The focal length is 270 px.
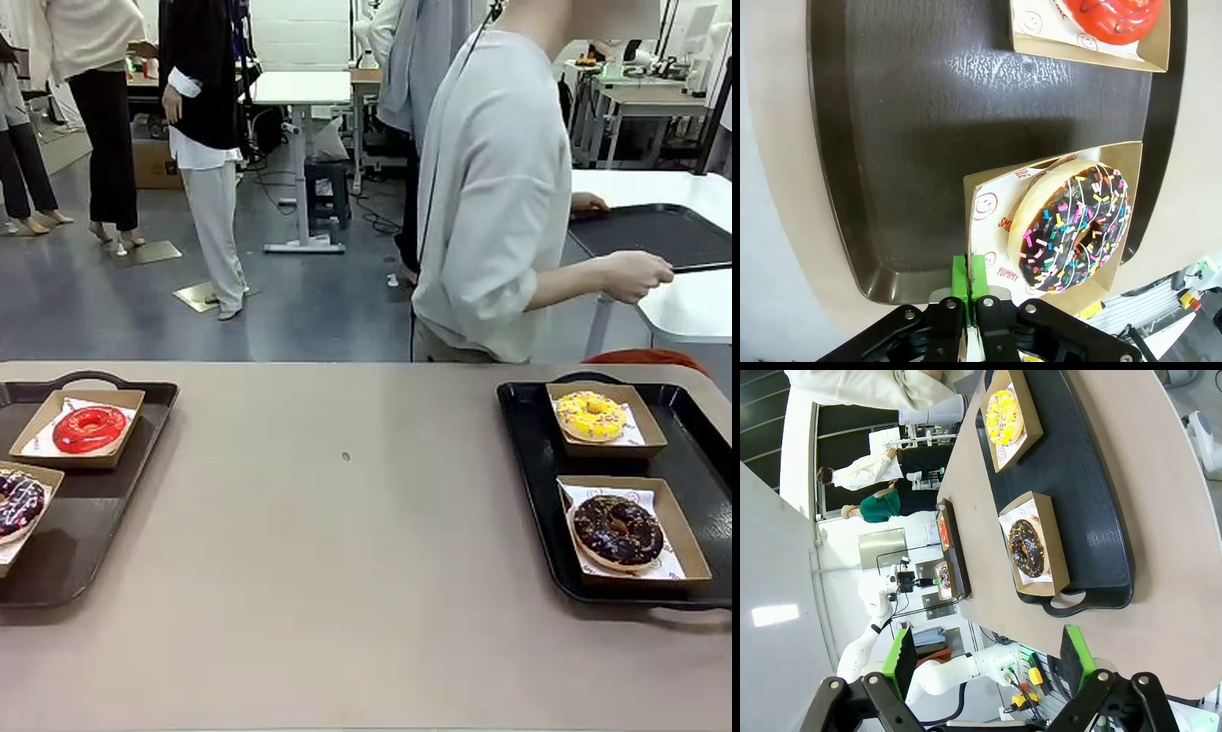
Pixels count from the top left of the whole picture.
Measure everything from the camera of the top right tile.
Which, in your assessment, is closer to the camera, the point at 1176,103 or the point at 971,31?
the point at 971,31

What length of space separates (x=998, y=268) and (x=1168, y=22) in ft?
0.73

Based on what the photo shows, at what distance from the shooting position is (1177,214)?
298 millimetres

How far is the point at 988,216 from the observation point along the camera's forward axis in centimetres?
14.8

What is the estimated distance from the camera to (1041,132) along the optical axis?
0.670 ft

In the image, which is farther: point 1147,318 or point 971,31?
point 1147,318

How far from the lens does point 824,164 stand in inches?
6.12

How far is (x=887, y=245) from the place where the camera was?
225 millimetres

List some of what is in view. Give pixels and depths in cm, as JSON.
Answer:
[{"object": "dark tray", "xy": [905, 113], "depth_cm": 17.9}]

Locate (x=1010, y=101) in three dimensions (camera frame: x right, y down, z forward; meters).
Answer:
(0.022, -0.059, 0.189)

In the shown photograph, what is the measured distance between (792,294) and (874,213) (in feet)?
0.52

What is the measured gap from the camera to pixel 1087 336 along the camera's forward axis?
74 mm

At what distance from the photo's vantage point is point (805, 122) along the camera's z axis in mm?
167

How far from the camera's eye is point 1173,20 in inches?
6.43

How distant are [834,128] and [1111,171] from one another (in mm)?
179

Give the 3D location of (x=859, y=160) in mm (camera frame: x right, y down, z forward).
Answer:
(-88, -18, 187)

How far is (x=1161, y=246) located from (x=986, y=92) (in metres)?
0.33

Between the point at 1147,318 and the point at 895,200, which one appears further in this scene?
the point at 1147,318
